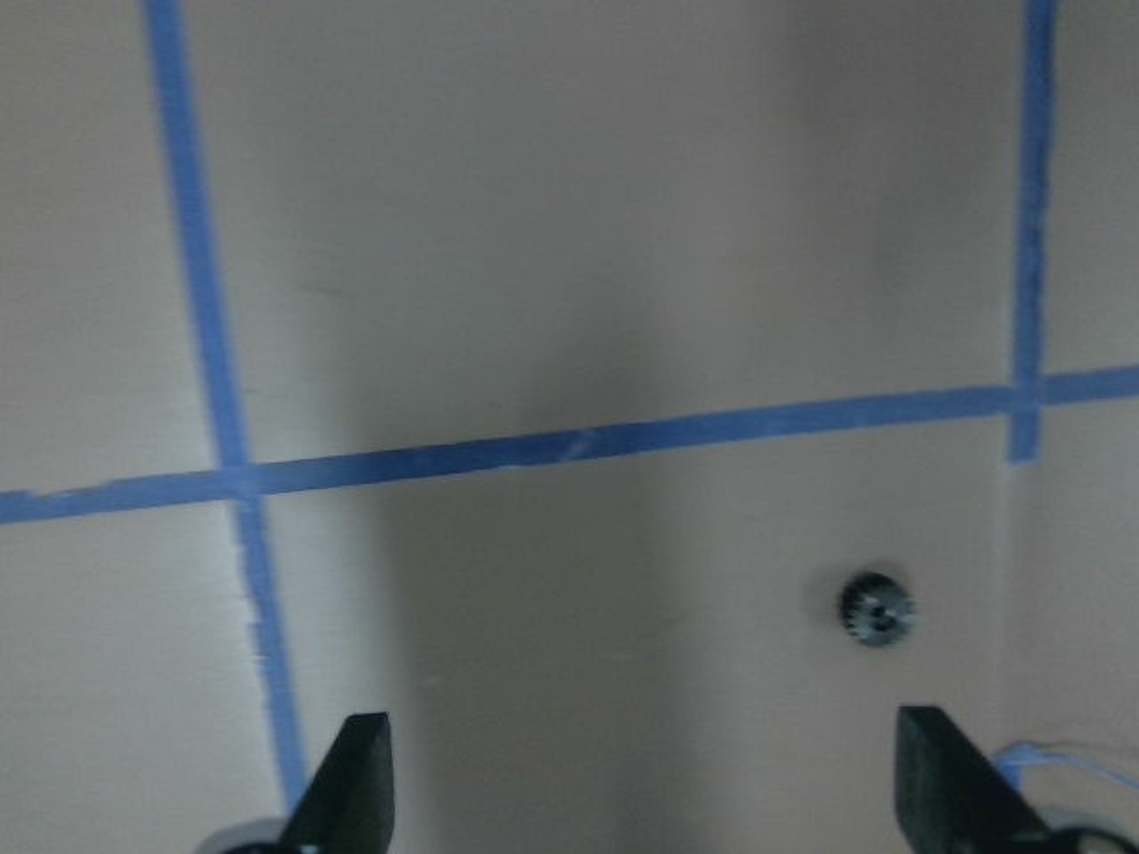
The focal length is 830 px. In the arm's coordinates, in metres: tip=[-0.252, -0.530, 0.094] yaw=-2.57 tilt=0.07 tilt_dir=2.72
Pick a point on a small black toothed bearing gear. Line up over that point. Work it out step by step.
Small black toothed bearing gear: pixel (876, 605)
Spot straight below the gripper: (602, 553)
Gap right in the picture ≈ 0.087 m
Gap up in the picture ≈ -0.018 m
Picture right, in the arm's axes = (cos(yaw), sin(yaw)) = (cos(-2.57), sin(-2.57)) = (-0.841, -0.541)
Picture up, in the arm's axes = (-sin(yaw), cos(yaw)) = (0.541, -0.841)
Move = gap right × picture right + gap up × picture up = 0.087 × (-0.841, -0.541) + (-0.018) × (0.541, -0.841) = (-0.083, -0.032) m
Goal = tip + move = (-0.252, -0.530) + (-0.083, -0.032) = (-0.335, -0.562) m
Length of the move = √((-0.083)² + (-0.032)²) = 0.089 m
Lined up before moving (within 0.02 m)? 0.089 ≥ 0.02, so no
